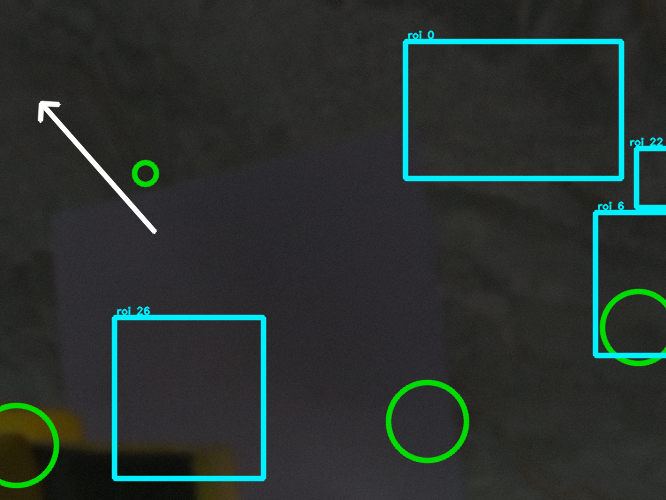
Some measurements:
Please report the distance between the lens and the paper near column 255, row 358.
approximately 0.254 m
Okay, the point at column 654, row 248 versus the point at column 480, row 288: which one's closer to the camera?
the point at column 654, row 248
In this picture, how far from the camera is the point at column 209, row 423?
approximately 0.270 m
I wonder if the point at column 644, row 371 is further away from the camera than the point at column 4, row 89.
no
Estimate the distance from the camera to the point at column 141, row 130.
approximately 0.288 m
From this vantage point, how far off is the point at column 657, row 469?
approximately 0.170 m
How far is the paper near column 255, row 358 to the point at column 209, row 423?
approximately 0.035 m
